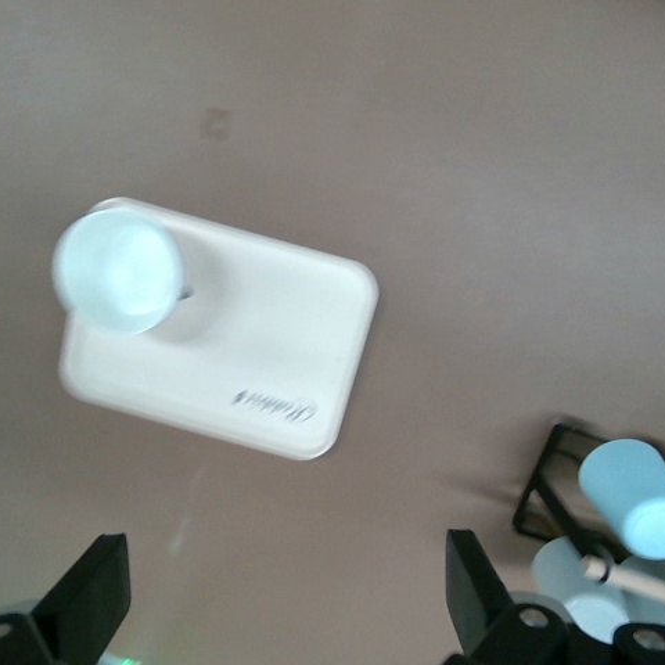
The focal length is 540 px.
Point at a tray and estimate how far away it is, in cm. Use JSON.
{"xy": [279, 347], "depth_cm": 57.2}
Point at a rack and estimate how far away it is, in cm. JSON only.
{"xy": [556, 478], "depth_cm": 58.2}
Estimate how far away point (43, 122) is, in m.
0.545
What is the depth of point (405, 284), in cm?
55.3
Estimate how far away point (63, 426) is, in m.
0.609
